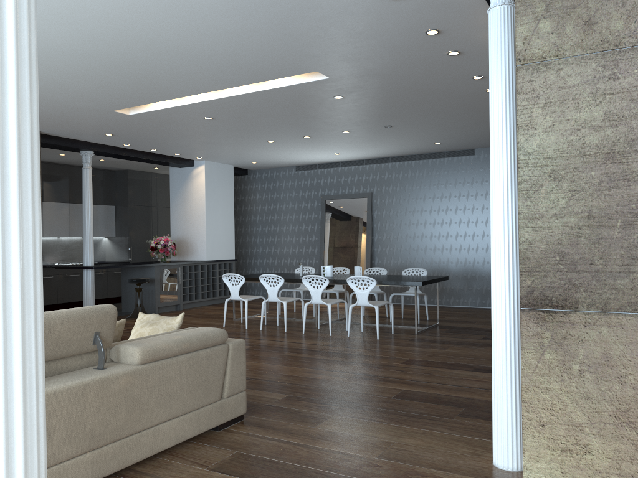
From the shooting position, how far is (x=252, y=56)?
5.05 metres

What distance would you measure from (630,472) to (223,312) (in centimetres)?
869

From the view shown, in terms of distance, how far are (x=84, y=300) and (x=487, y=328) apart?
21.5 ft

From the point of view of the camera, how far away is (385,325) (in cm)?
831

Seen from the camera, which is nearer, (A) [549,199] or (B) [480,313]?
(A) [549,199]

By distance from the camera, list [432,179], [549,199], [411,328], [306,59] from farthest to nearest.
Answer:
[432,179]
[411,328]
[306,59]
[549,199]

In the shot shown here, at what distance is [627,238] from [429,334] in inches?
221

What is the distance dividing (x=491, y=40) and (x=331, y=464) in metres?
2.60

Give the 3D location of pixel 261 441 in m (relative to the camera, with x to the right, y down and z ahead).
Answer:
(-0.37, 1.31, 3.58)

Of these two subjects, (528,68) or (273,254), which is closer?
(528,68)

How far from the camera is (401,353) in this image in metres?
6.28

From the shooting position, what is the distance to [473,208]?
34.2 ft

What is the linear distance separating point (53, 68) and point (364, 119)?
13.2ft

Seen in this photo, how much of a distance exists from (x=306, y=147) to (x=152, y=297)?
394 centimetres

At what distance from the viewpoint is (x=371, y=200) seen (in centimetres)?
1141

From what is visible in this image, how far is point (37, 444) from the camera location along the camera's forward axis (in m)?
0.60

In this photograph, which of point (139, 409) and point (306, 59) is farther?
point (306, 59)

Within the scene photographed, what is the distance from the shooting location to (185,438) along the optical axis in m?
3.48

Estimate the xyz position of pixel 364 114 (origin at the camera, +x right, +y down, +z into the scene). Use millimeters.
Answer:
(616, -1680, 7429)

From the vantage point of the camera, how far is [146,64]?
5230mm

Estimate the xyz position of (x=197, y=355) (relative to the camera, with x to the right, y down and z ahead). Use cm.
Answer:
(-79, 76, 358)

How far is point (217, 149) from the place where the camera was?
999cm

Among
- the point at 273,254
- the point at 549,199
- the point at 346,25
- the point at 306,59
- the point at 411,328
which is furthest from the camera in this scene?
the point at 273,254
